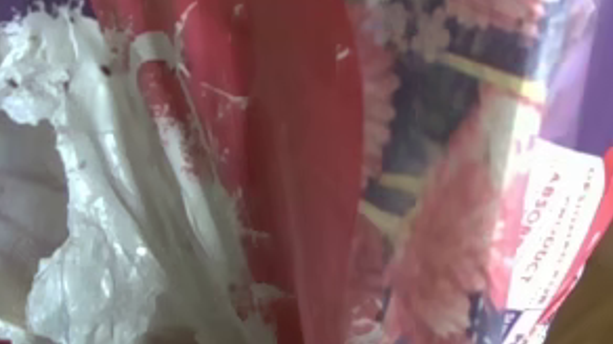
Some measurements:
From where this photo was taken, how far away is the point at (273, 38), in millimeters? 73
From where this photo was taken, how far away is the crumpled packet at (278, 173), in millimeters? 74
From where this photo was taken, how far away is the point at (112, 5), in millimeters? 83
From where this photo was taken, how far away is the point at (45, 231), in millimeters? 93
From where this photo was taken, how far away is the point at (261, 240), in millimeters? 77
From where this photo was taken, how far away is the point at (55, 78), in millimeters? 88
